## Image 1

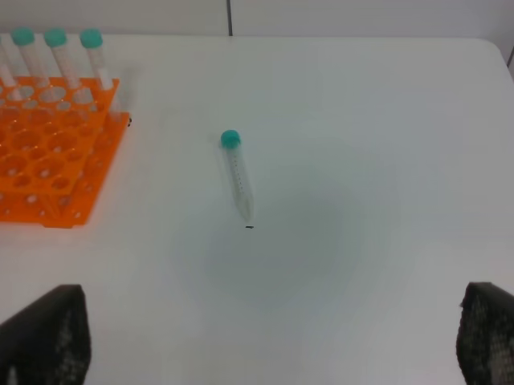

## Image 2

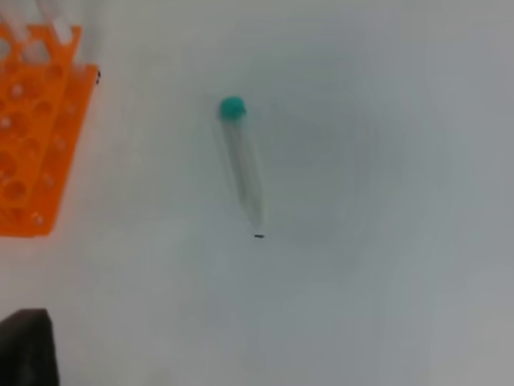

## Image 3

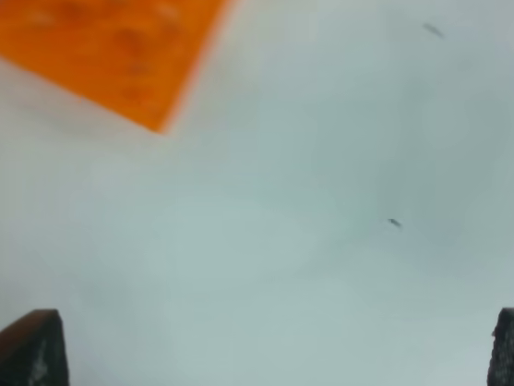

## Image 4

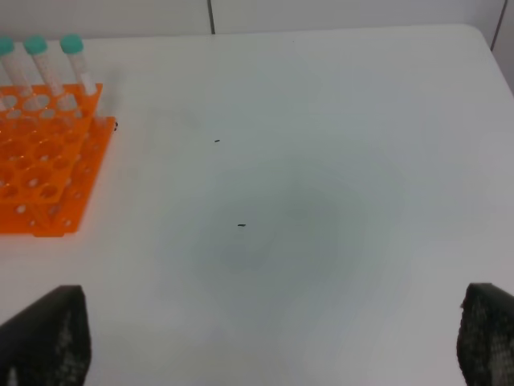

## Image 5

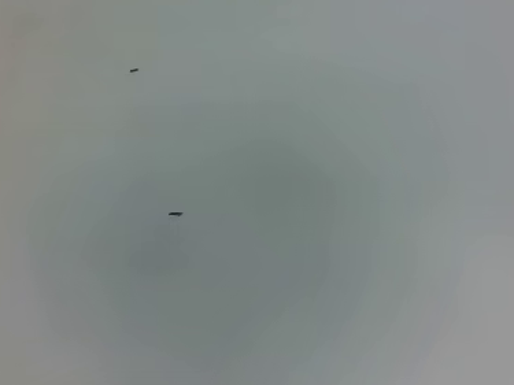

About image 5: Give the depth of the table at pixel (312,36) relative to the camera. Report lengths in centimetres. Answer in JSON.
{"estimate_cm": 56.8}
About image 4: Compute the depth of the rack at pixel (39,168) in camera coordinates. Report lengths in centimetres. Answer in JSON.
{"estimate_cm": 46.2}
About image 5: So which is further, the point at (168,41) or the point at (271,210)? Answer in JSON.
{"estimate": "point at (168,41)"}
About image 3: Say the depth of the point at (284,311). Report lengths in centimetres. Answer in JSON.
{"estimate_cm": 35.9}
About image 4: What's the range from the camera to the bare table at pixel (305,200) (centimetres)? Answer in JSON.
{"estimate_cm": 49.0}
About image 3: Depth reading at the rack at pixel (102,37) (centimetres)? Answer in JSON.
{"estimate_cm": 31.7}
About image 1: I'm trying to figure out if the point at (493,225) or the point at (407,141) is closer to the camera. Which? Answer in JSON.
{"estimate": "point at (493,225)"}
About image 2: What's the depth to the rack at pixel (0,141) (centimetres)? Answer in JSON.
{"estimate_cm": 46.1}
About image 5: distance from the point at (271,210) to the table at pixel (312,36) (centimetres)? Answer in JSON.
{"estimate_cm": 15.2}
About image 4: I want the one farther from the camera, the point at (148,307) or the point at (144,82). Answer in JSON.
{"estimate": "point at (144,82)"}
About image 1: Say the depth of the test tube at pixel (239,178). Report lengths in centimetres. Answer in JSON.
{"estimate_cm": 51.4}
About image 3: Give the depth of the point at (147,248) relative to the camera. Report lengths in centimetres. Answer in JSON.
{"estimate_cm": 35.9}
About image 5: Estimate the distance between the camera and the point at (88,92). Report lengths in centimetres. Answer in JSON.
{"estimate_cm": 53.0}
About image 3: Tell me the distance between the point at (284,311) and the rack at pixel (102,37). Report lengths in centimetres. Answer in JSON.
{"estimate_cm": 19.6}
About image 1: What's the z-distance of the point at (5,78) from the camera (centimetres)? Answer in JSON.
{"estimate_cm": 50.2}
